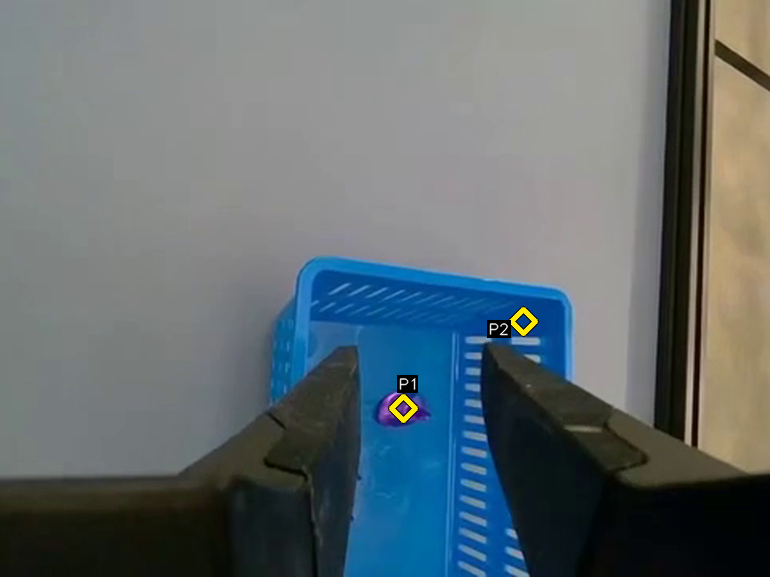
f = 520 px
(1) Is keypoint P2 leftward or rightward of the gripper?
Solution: right
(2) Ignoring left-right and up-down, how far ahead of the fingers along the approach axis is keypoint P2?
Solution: 9.5 centimeters
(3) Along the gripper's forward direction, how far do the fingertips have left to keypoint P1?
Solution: 8.9 centimeters
